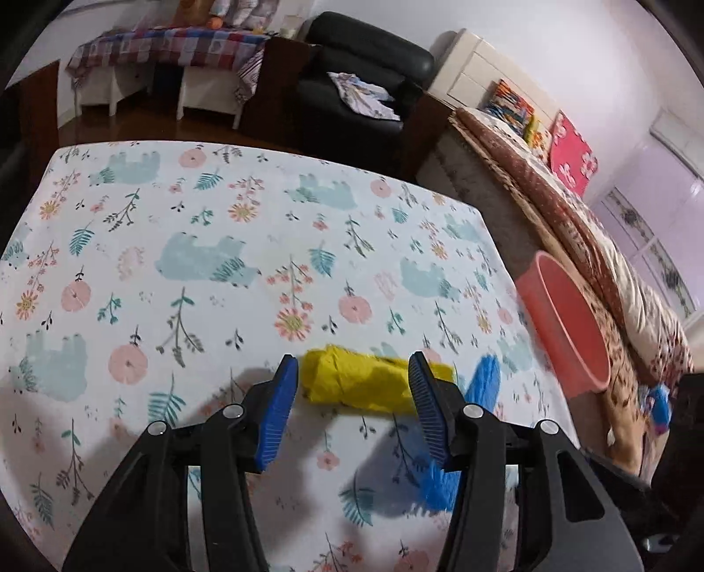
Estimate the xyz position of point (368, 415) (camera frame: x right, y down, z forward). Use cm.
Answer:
(0.9, 6.8, 13.8)

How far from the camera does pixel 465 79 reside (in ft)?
4.152

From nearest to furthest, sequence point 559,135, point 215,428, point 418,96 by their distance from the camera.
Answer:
point 215,428 → point 418,96 → point 559,135

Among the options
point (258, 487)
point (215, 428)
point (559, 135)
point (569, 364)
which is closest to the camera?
point (215, 428)

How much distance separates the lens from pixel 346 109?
998mm

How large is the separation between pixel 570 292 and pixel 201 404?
1.698 ft

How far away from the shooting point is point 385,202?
0.866 ft

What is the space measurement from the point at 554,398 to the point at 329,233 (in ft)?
0.907

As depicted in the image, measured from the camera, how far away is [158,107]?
1.009 metres

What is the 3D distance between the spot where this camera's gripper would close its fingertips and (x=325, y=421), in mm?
35

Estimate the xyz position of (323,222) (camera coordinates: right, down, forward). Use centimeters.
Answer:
(-2.4, -5.3, 20.9)

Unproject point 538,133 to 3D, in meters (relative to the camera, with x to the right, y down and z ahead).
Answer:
(1.366, -1.159, 1.395)

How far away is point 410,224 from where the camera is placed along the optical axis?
0.263 meters

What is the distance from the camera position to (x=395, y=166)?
1251 mm

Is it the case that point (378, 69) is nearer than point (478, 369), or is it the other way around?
point (478, 369)

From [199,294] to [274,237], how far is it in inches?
2.67

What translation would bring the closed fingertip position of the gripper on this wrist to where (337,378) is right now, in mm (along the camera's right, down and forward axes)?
(-7, 7, -7)

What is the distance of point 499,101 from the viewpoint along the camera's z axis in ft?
4.192

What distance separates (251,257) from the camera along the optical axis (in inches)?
6.46

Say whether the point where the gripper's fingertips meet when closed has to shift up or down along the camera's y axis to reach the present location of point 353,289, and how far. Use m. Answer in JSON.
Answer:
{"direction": "up", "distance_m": 0.035}

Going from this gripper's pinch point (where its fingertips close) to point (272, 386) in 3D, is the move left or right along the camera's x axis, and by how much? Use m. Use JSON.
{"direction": "left", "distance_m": 0.029}

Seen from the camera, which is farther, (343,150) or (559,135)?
(559,135)

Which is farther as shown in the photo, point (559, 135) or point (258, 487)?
point (559, 135)

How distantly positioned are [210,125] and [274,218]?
4.500 ft

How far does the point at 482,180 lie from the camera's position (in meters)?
0.835

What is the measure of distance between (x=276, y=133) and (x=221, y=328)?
1.285 meters

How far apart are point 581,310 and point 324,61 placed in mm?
1604
